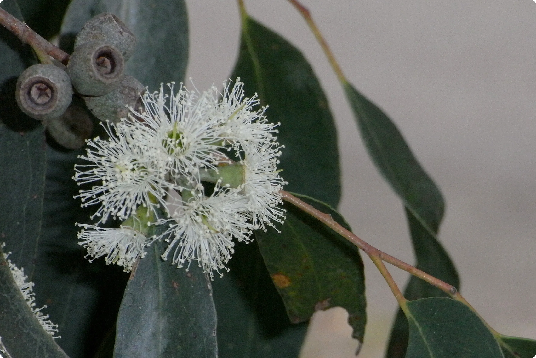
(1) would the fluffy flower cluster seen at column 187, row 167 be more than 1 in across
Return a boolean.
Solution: true
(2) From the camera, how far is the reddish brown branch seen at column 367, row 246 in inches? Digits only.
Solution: 6
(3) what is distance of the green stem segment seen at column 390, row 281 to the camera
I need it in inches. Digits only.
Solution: 6
